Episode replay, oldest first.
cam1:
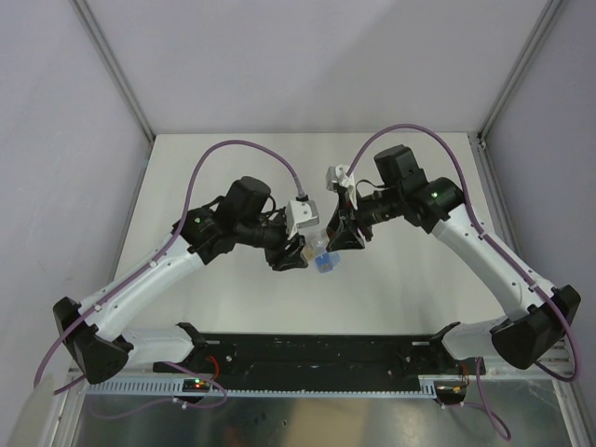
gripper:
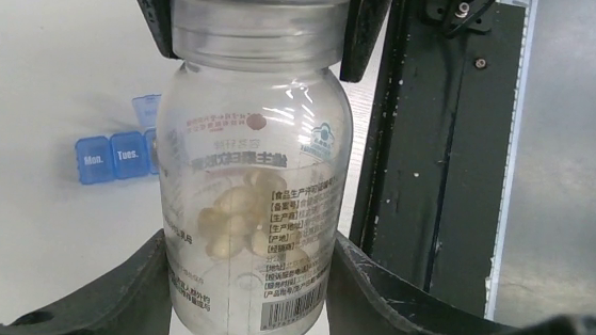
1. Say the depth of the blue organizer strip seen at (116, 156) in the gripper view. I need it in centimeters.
35.0 centimetres.
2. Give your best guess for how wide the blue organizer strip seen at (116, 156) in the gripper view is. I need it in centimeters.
2.6 centimetres.
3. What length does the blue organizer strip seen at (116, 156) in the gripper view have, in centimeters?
3.8 centimetres.
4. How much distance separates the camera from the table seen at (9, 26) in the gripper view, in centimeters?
37.1 centimetres.
